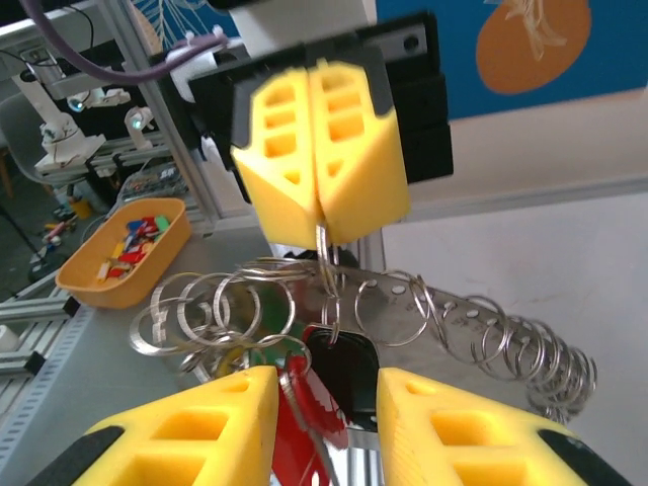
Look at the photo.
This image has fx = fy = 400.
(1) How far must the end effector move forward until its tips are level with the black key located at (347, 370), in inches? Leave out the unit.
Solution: 0.7
